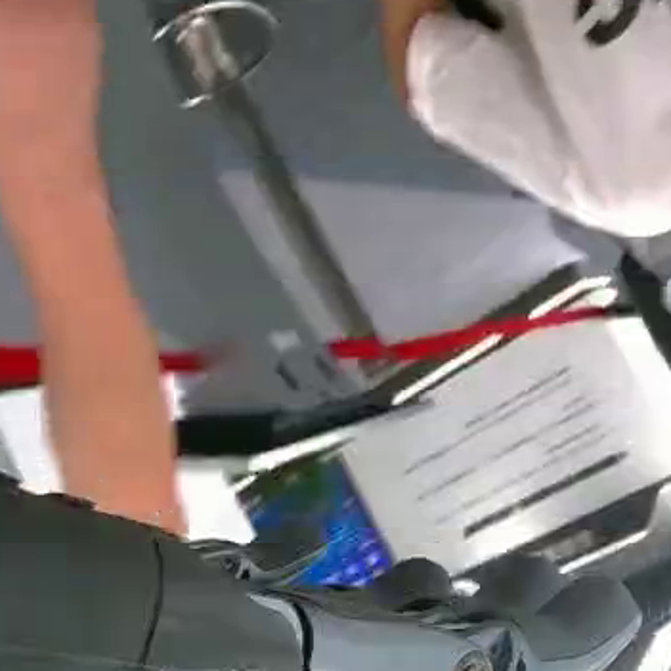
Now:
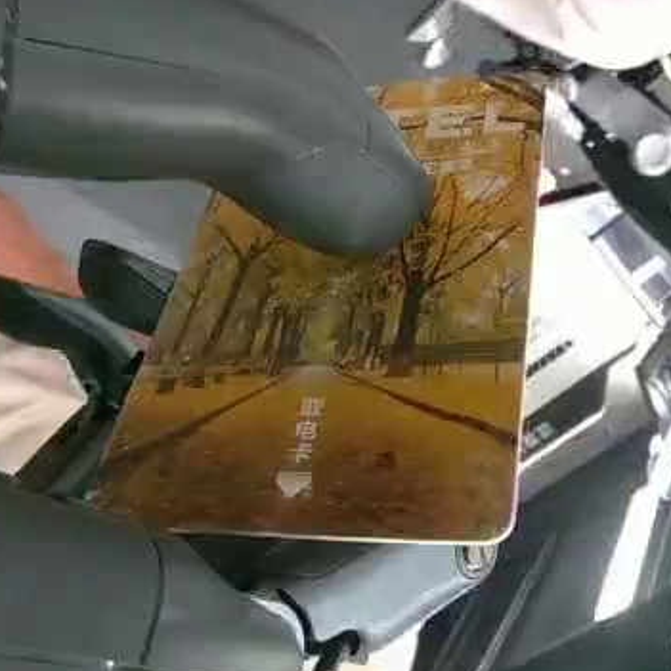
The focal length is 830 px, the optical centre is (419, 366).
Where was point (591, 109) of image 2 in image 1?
[629, 236]
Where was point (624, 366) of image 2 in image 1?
out of view
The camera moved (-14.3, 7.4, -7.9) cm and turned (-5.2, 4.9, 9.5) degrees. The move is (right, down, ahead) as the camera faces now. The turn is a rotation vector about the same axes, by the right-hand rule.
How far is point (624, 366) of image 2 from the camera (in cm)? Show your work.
Match in image 1: out of view, so can't triangulate
Depth ≈ 740.0 cm
